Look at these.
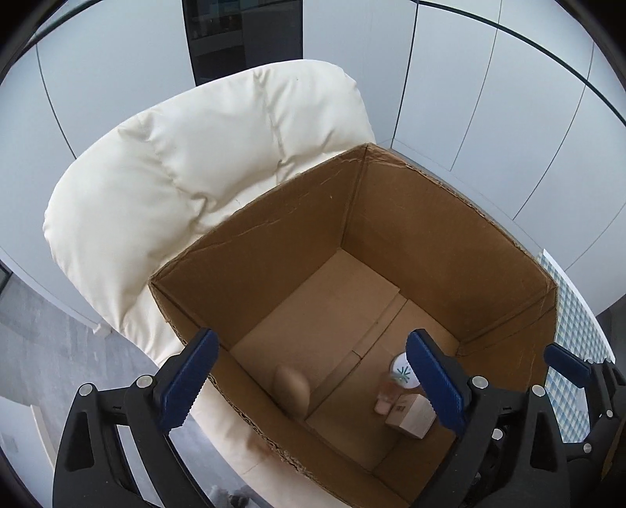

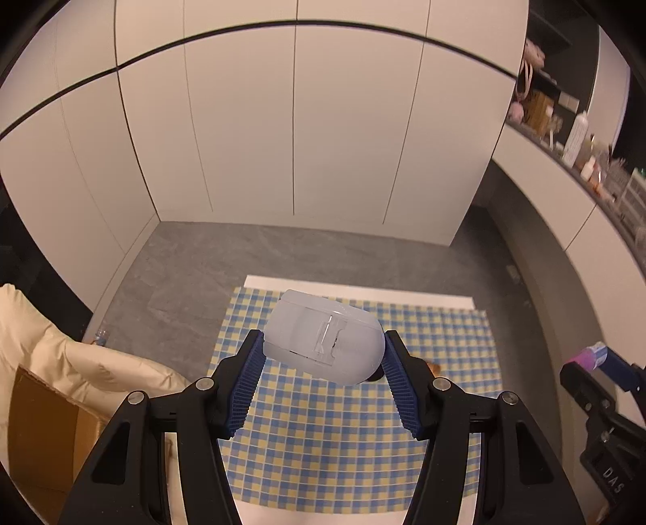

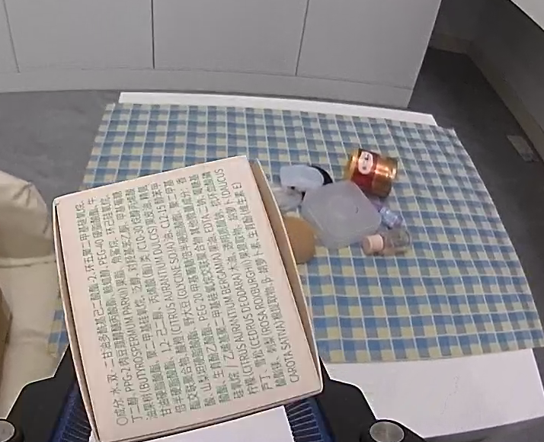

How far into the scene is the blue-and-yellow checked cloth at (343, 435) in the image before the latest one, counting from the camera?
It's 35.0 centimetres away.
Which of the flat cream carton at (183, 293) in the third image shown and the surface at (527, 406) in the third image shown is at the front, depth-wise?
Should be the flat cream carton at (183, 293) in the third image shown.
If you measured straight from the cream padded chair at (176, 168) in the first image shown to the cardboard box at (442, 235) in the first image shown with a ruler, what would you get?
About 33.3 centimetres apart.
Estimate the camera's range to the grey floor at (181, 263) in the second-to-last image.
It's roughly 114.3 centimetres from the lens.
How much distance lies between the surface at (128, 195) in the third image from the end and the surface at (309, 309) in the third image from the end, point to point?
It comes to 29.9 centimetres.
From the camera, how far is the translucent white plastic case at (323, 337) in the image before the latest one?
It's 10.9 centimetres away.
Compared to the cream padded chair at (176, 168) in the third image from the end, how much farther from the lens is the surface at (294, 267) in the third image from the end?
That's about 9.6 centimetres.
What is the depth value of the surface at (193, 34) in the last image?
Its depth is about 136.8 centimetres.
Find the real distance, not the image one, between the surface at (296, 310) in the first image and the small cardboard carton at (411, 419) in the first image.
Estimated: 23.4 centimetres.
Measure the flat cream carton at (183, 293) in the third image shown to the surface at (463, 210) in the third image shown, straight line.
64.7 centimetres
